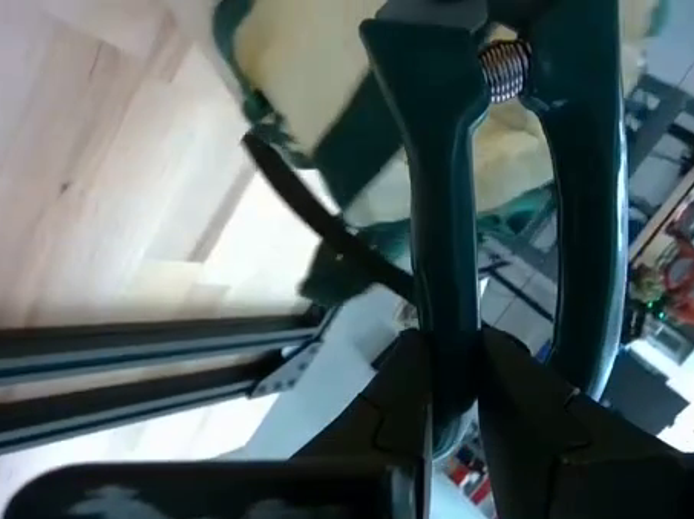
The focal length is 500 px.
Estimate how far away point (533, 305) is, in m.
3.193
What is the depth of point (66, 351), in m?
0.260
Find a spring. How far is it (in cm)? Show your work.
Pixel: (503, 58)
Edges: (501, 41), (516, 96)
Span in pixels = √((516 - 501)² + (96 - 41)²) = 57 px
Real span ≈ 1.1 cm
Depth = focal length × real span / span in pixels = 500 × 1.1 / 57 = 9.6 cm
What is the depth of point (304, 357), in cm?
45.6
